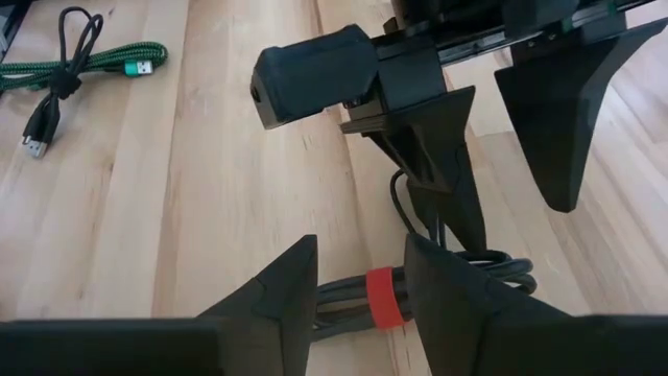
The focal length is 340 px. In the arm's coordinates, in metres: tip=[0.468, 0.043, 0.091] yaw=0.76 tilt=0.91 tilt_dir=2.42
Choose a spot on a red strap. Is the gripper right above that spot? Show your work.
Red strap: pixel (386, 312)
Spot straight below the gripper: (368, 298)
Gap right in the picture ≈ 0.008 m
Gap up in the picture ≈ -0.006 m
Picture right, in the arm's axes = (cos(yaw), sin(yaw)) = (cos(0.76), sin(0.76)) = (0.725, 0.689)
Picture up, in the arm's axes = (-sin(yaw), cos(yaw)) = (-0.689, 0.725)
Move = gap right × picture right + gap up × picture up = 0.008 × (0.725, 0.689) + (-0.006) × (-0.689, 0.725) = (0.010, 0.001) m
Goal = tip + move = (0.468, 0.043) + (0.010, 0.001) = (0.478, 0.044) m
Length of the move = √(0.010² + 0.001²) = 0.010 m
Lined up (within 0.02 m)? 0.010 < 0.02, so yes
